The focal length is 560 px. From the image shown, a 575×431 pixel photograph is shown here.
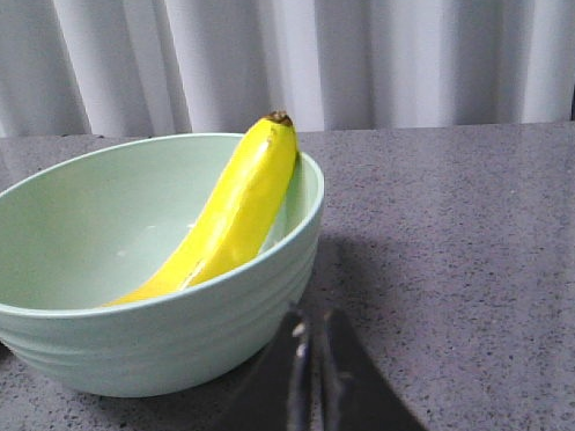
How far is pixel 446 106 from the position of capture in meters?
0.622

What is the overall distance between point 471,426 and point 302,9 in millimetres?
463

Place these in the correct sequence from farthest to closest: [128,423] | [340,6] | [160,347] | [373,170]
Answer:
[340,6], [373,170], [128,423], [160,347]

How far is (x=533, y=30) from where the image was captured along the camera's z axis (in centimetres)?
56.4

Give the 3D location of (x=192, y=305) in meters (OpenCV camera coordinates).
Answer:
(-0.039, 0.037, 0.238)

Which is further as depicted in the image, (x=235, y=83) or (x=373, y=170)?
(x=235, y=83)

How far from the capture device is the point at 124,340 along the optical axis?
0.242 meters

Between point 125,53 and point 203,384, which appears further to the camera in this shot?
point 125,53

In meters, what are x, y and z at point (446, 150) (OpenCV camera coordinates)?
(0.161, -0.067, 0.569)

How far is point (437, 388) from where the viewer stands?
29.7 cm

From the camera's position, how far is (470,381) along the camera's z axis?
0.299 metres

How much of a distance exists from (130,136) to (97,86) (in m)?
0.072

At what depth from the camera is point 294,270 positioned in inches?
10.80

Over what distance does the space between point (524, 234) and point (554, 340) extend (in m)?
0.115

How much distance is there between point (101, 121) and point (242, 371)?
1.660 feet

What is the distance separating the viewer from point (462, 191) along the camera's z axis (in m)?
0.485

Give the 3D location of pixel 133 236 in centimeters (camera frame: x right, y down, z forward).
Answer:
(-10.8, 1.5, 40.4)

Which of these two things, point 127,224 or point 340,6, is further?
point 340,6

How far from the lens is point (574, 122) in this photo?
1.931 ft

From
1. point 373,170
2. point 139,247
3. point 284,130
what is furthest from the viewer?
point 373,170

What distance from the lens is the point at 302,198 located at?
340 millimetres

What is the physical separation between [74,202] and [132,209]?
0.127ft

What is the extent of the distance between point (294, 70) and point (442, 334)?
398 millimetres
